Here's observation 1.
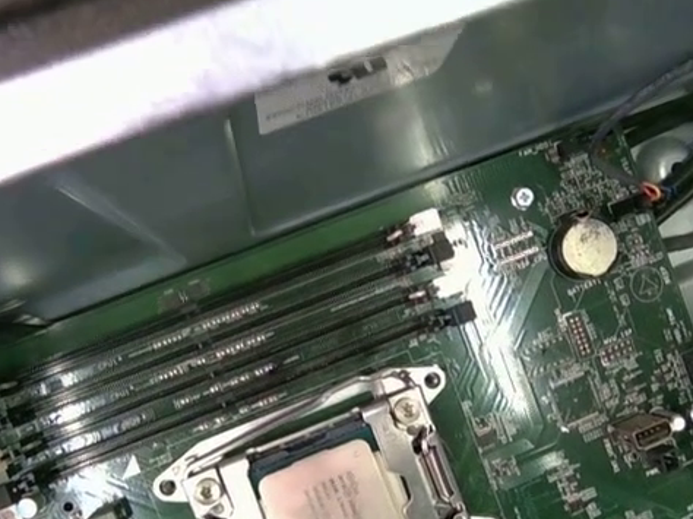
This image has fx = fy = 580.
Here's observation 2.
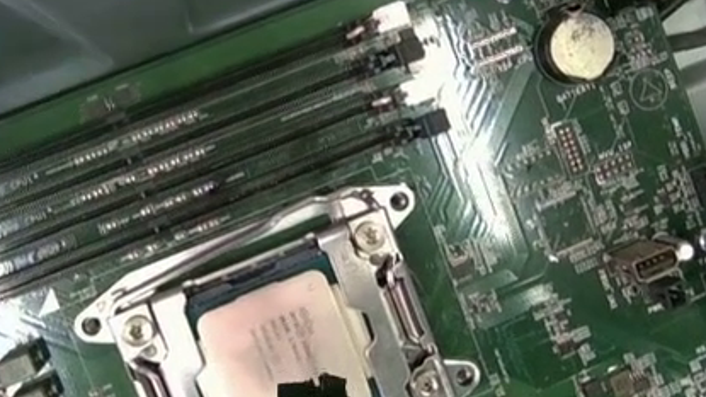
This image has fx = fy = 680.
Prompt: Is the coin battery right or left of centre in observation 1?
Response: right

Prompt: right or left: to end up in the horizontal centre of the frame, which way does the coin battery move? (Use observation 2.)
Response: left

